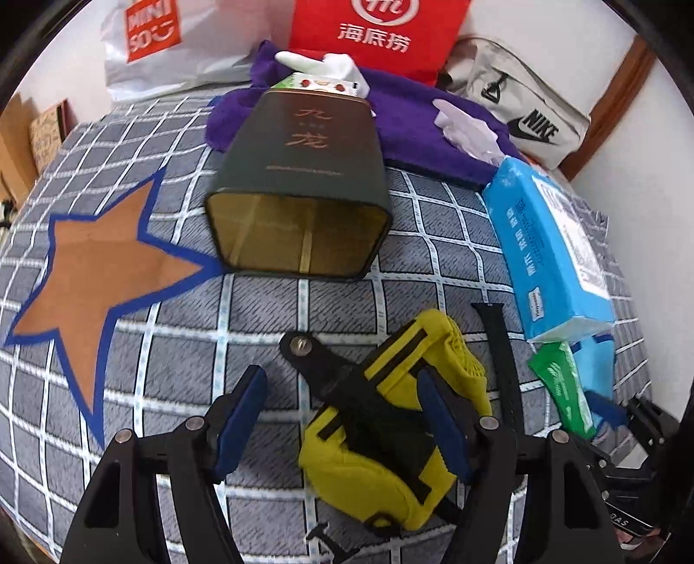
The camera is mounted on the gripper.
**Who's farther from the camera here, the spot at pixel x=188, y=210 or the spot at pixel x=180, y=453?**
spot at pixel x=188, y=210

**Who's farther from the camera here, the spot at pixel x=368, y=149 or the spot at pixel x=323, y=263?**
spot at pixel x=323, y=263

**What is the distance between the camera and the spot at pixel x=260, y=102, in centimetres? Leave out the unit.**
12.6

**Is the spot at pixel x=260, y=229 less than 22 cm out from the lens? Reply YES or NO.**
YES

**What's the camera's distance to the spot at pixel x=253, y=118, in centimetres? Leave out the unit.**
11.4

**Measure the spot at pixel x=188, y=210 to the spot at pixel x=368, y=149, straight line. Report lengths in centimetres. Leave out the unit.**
12.0

